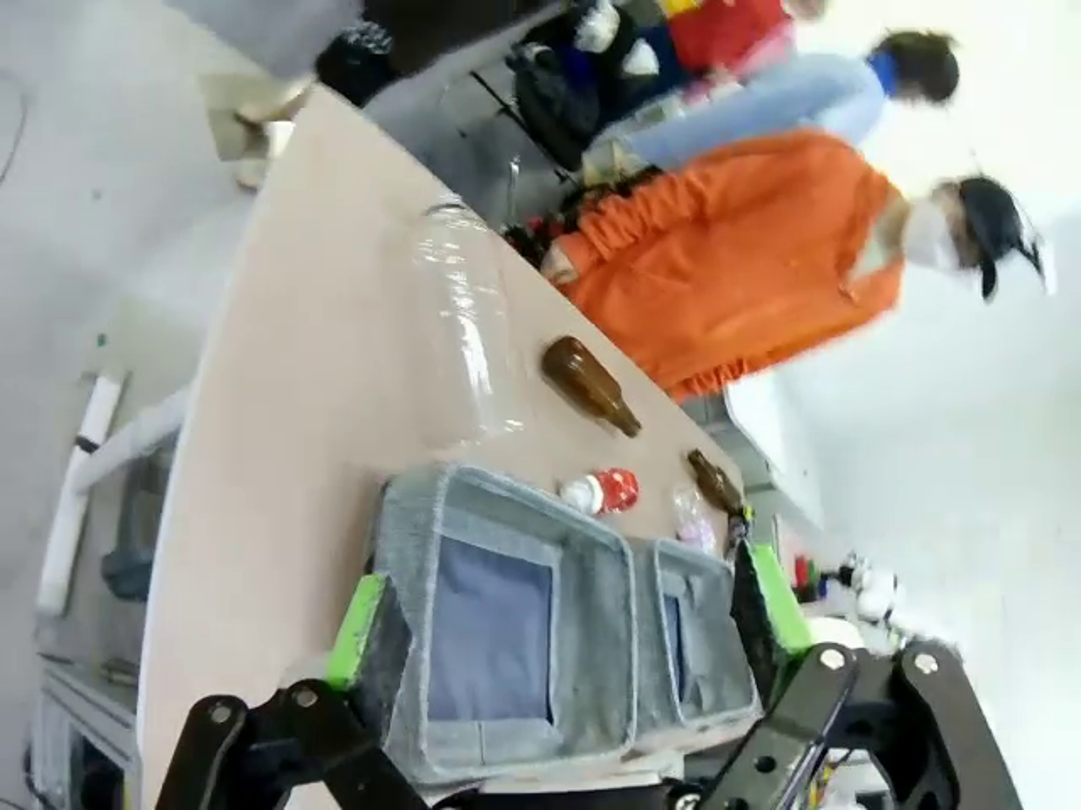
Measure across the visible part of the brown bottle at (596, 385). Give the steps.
True span ≈ 5.3 cm
Edges: (579, 403), (609, 374)
Span in the image = √((609 − 579)² + (403 − 374)²) = 42 px
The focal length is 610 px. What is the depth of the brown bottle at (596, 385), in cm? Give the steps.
Depth = focal length × true span / span in the image = 610 × 5.3 / 42 = 77.0 cm
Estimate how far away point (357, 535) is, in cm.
43.3
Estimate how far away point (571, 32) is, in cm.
190.4
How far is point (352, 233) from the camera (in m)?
0.502
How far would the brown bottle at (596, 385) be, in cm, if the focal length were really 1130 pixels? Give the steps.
Depth = focal length × true span / span in the image = 1130 × 5.3 / 42 = 142.6 cm
